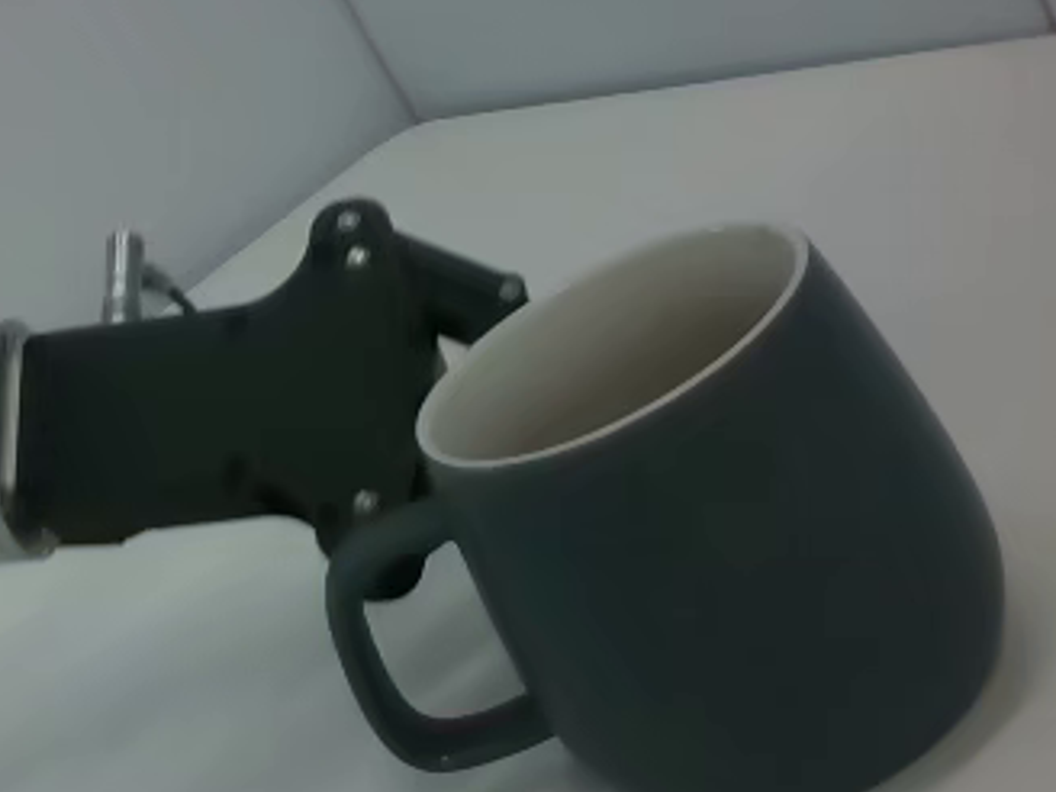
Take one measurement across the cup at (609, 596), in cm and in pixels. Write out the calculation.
Real span ≈ 13.1 cm
Edge pixels: (374, 725), (936, 417)
Span in the image = √((936 − 374)² + (725 − 417)²) = 641 px
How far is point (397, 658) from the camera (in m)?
0.502
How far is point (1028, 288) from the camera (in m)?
0.487
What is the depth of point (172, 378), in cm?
42.1
